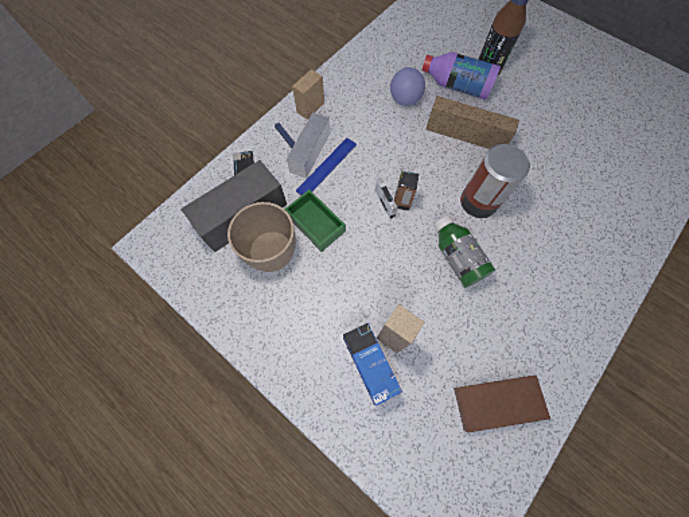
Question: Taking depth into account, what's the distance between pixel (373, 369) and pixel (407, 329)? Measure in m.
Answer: About 0.092m.

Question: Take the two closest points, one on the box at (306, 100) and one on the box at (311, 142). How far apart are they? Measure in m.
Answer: About 0.025m.

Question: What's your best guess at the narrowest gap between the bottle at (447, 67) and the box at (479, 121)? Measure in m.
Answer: About 0.067m.

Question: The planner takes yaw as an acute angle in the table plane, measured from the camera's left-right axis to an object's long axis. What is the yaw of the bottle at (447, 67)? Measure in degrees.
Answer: About 23 deg.

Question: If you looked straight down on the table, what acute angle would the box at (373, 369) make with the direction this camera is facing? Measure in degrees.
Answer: About 25 deg.

